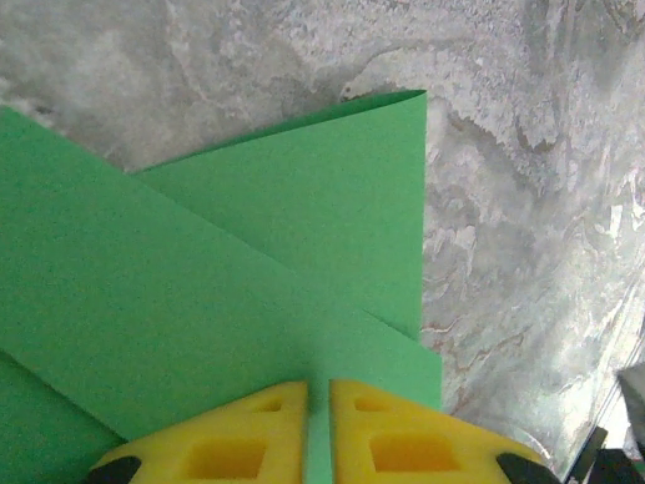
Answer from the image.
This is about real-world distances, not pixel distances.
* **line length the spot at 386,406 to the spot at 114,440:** 4.0 centimetres
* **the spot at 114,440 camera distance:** 6.3 centimetres
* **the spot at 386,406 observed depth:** 7.9 centimetres
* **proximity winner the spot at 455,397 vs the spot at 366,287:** the spot at 366,287
